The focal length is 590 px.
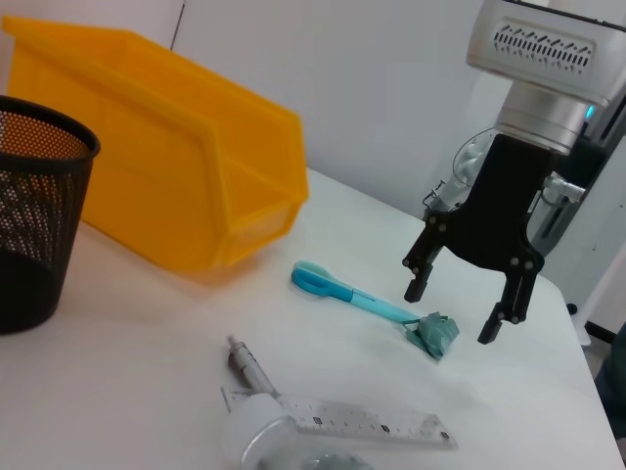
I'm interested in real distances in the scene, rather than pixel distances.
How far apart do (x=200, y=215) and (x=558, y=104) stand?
9.17 inches

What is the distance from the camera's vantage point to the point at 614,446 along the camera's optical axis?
45.7 centimetres

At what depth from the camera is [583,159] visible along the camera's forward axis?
1.844m

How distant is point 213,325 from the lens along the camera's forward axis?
0.395 m

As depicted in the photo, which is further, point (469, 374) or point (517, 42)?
point (469, 374)

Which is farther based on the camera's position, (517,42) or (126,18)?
(126,18)

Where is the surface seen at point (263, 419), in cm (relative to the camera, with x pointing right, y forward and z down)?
(-1.9, 26.8, 8.1)

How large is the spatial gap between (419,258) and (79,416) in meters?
0.260

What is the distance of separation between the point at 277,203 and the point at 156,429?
0.214 meters

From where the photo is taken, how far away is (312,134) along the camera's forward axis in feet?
2.721

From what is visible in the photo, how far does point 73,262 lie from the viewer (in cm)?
40.0

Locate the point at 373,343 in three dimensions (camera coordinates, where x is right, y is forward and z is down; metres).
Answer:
(0.051, 0.455, 0.081)

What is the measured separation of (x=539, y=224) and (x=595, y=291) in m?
0.271

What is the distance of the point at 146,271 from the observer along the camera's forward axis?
423 mm

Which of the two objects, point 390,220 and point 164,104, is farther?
point 390,220

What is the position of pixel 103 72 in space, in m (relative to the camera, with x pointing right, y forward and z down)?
(-0.132, 0.391, -0.107)

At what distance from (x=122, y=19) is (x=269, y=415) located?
55.9 centimetres

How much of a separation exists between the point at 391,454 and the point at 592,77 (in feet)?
0.787

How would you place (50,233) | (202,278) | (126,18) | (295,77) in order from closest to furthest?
(50,233) → (202,278) → (126,18) → (295,77)

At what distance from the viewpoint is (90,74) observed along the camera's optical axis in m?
0.395

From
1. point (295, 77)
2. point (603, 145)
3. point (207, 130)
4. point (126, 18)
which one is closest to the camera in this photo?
point (207, 130)

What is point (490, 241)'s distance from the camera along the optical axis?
404mm

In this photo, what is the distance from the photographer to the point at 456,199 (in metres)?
1.949
